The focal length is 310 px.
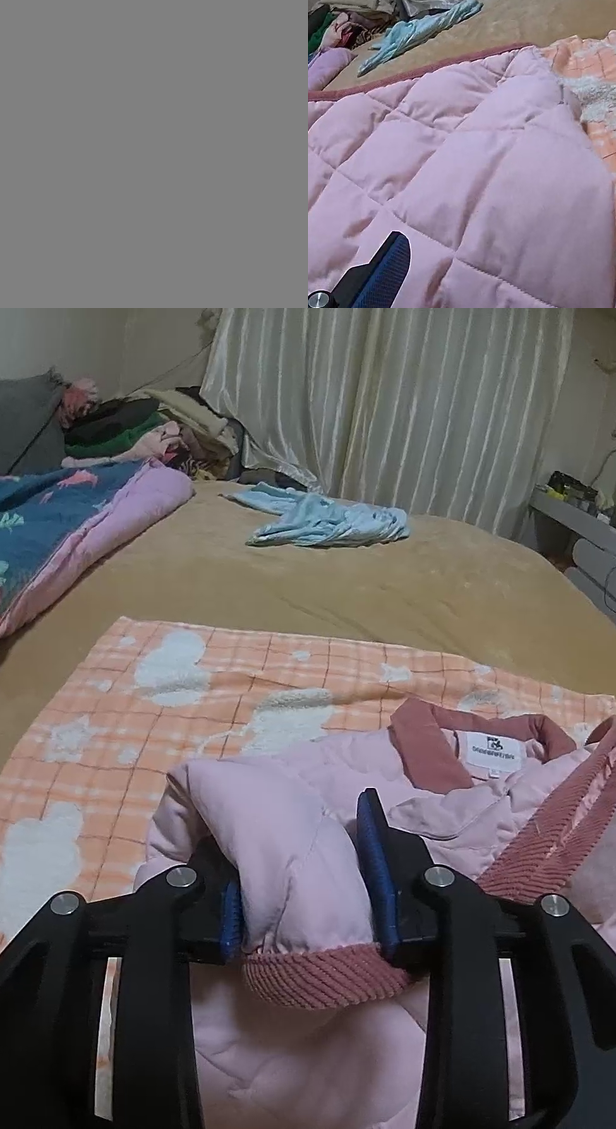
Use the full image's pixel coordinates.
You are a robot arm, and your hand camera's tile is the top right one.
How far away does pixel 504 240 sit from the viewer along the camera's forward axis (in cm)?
13.2

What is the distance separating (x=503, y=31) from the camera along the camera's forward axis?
0.741 meters

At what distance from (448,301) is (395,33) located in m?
1.163

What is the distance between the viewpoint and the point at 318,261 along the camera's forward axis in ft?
0.512

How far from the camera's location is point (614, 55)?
395mm

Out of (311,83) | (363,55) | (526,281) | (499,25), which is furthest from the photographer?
(363,55)

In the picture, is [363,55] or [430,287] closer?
[430,287]

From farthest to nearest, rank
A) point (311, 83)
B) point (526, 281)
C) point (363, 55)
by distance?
1. point (363, 55)
2. point (311, 83)
3. point (526, 281)

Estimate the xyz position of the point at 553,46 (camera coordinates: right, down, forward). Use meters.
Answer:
(0.148, -0.182, 0.477)

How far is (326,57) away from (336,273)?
1470 millimetres

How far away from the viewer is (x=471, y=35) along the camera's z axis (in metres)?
0.830

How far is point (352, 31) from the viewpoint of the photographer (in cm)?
193.5

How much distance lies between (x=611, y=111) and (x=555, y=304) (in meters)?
0.243

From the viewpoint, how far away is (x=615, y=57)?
39.0cm

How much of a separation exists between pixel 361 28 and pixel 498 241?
2247 mm

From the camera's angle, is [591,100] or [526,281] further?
[591,100]

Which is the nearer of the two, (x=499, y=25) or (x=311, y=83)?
(x=499, y=25)

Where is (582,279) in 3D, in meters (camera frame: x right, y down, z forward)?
(0.050, 0.055, 0.118)

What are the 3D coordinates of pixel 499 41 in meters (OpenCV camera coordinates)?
(0.081, -0.261, 0.678)

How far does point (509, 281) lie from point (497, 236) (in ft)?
0.069

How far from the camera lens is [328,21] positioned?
74.47 inches

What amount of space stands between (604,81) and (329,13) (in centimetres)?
217.2

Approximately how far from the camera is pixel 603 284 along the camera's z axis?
4.53 inches
